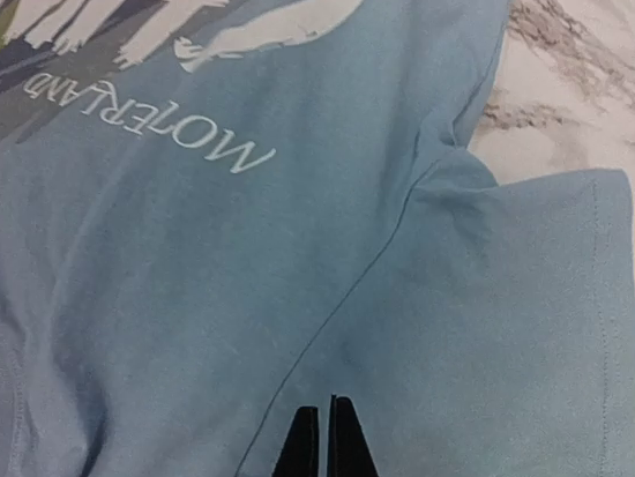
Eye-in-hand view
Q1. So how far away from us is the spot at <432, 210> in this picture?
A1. About 0.148 m

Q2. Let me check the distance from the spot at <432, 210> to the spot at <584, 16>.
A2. About 0.142 m

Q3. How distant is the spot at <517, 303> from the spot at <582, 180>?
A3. About 0.062 m

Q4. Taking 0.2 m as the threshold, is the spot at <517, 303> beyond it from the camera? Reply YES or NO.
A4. NO

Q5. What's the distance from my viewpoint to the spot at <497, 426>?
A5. About 0.136 m

